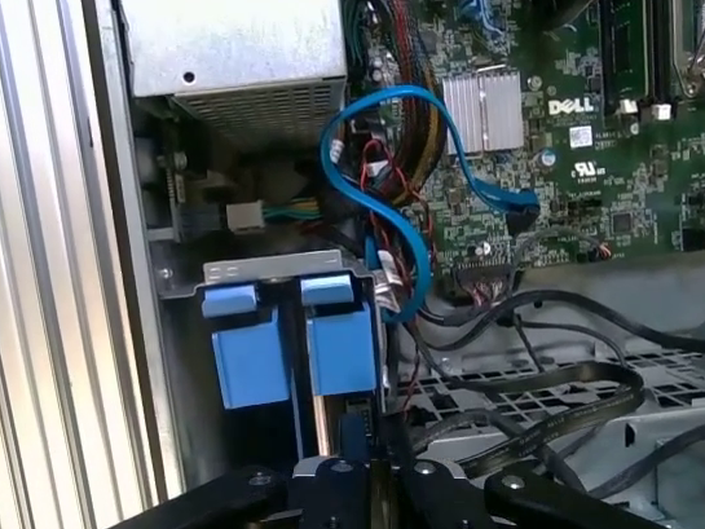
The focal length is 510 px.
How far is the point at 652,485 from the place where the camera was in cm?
23.8

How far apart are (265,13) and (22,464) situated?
0.319 m

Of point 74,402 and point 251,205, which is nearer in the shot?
point 251,205

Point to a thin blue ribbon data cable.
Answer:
[401, 228]

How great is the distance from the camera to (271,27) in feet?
0.482

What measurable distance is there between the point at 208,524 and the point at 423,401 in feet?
0.656

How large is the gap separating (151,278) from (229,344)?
0.104ft

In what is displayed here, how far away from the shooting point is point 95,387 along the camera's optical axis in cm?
31.3

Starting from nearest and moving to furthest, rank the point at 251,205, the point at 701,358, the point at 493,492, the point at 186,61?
the point at 493,492
the point at 186,61
the point at 251,205
the point at 701,358

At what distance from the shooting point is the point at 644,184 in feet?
1.026

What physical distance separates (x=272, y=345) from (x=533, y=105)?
22.2 centimetres

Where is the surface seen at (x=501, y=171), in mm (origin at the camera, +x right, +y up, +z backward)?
(86, 54, -303)

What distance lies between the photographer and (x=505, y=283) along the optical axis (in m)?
0.306

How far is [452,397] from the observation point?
0.278 metres

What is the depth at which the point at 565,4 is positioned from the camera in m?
0.246

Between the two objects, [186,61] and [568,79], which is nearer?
[186,61]

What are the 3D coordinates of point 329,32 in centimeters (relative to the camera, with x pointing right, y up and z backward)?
(-0.7, 6.7, -14.9)

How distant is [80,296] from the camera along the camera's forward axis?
308mm
